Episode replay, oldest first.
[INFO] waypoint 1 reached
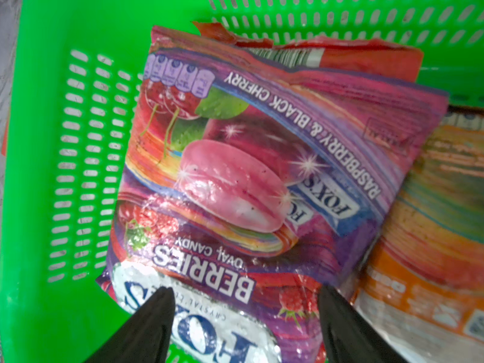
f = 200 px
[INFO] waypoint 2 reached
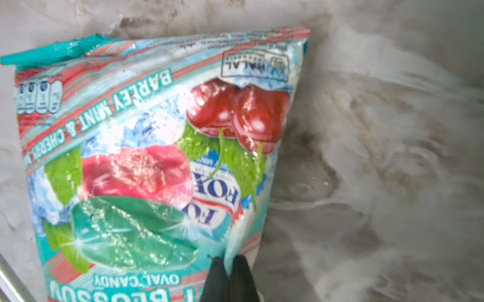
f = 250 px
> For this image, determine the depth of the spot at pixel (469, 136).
About 98 millimetres
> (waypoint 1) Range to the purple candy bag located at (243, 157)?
About 81 millimetres
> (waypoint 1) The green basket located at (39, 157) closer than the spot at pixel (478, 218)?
No
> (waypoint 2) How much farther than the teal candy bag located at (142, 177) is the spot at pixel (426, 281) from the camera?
About 31 millimetres
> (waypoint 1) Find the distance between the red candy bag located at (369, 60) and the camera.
About 86 millimetres
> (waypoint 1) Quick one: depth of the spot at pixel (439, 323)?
About 76 millimetres
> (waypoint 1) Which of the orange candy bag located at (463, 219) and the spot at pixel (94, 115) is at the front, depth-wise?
The orange candy bag located at (463, 219)
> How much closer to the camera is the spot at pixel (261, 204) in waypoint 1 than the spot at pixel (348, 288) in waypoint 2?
40 millimetres
